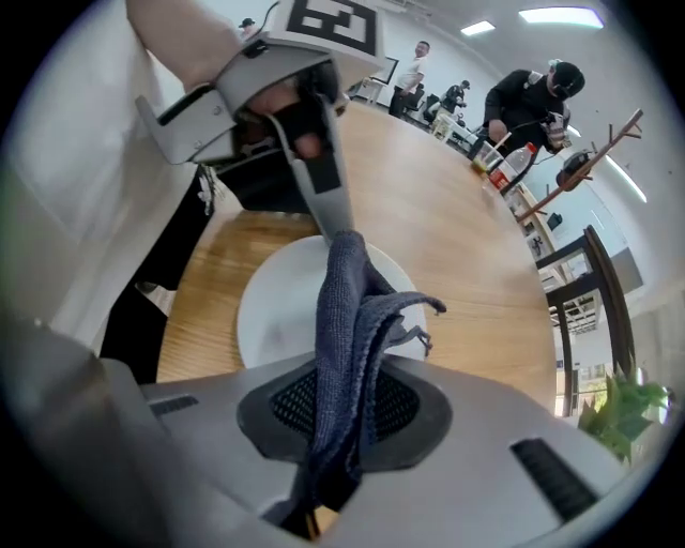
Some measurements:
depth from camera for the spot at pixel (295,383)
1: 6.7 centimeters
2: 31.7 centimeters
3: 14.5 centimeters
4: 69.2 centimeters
1
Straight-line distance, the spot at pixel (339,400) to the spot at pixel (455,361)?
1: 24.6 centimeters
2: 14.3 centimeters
2
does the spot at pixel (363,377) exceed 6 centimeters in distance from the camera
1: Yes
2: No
1
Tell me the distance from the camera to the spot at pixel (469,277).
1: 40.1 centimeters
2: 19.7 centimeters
2
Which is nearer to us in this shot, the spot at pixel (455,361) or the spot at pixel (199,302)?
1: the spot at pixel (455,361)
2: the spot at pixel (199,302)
2
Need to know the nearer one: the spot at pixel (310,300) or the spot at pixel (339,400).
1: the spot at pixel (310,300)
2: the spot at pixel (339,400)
2
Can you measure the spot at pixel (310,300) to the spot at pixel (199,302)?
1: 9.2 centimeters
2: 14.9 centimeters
1
